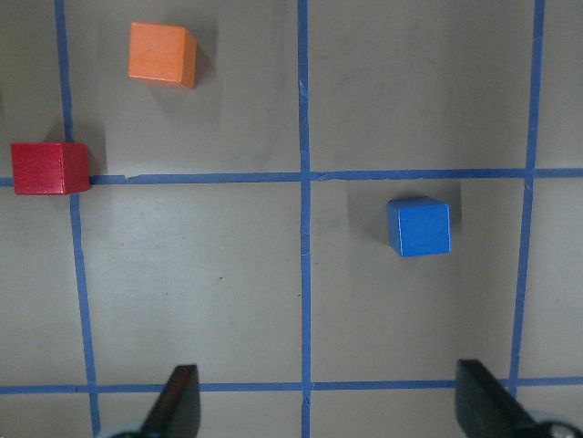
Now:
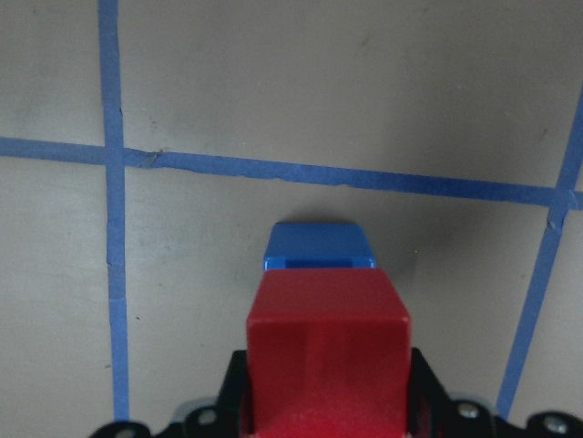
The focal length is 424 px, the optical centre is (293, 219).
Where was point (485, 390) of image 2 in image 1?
[509, 284]
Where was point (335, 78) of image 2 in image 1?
[412, 127]
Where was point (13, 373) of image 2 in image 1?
[243, 307]
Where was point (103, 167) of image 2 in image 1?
[299, 182]
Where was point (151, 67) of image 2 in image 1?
[324, 131]
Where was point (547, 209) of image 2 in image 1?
[523, 179]
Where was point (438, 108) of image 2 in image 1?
[462, 136]
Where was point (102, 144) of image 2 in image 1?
[299, 171]
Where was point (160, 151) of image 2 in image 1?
[328, 171]
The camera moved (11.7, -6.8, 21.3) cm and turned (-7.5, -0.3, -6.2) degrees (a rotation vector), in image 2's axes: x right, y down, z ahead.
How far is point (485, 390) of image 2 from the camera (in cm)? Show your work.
Same point in image 1: (509, 284)
Lens distortion: small
With the camera's turn undone = (509, 284) rotated by (7.5, 0.3, 6.2) degrees = (503, 251)
Parallax in y = 251 − 390 = -139 px
Pixels from centre = 251 − 219 = 32 px
Depth = (focal length × move down − pixels from centre × move ahead) / parallax = (424 × (-6.8) − 32 × 21.3) / (-139) = (-2883.2 − 681.6) / (-139) = -3564.8 / (-139) = 25.6 cm
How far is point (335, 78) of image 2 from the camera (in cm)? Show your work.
Same point in image 1: (412, 127)
Lens distortion: small
With the camera's turn undone = (412, 127) rotated by (7.5, 0.3, 6.2) degrees = (431, 81)
Parallax in x = 431 − 335 = 96 px
Pixels from centre = 431 − 293 = 138 px
Depth = (focal length × move right − pixels from centre × move ahead) / parallax = (424 × 11.7 − 138 × 21.3) / 96 = (4960.8 − 2939.4) / 96 = 2021.4 / 96 = 21.1 cm
